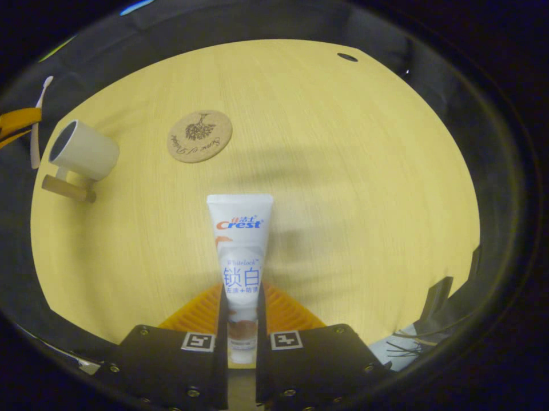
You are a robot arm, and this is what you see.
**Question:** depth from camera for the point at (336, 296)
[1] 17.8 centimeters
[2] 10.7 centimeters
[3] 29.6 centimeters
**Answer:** 1

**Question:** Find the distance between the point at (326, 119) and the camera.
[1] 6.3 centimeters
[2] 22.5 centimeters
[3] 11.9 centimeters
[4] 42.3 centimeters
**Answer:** 2

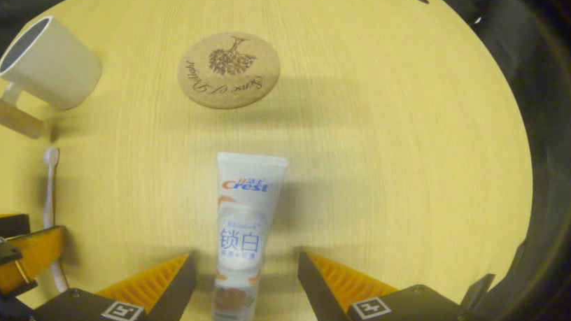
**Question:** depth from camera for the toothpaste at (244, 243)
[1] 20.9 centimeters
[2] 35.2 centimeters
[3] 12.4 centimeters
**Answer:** 3

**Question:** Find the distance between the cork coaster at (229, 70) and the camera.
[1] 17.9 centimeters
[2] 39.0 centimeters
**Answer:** 1

